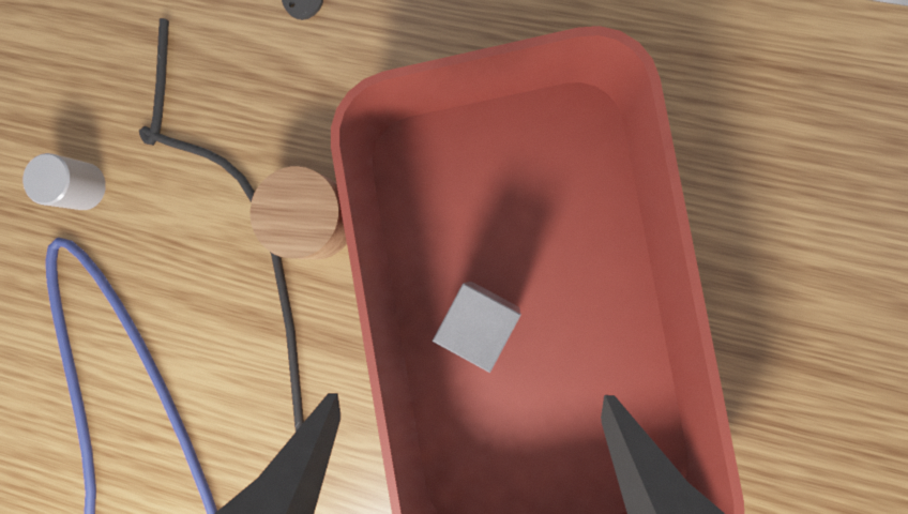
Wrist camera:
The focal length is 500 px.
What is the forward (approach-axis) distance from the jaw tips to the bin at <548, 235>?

14.4 centimeters

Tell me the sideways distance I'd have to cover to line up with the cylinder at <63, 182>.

Left 24.6 centimeters

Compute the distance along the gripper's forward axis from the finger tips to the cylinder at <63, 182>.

15.7 centimeters

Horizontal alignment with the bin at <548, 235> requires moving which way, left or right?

Right

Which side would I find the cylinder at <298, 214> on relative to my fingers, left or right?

Left

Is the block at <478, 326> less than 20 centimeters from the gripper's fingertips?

Yes

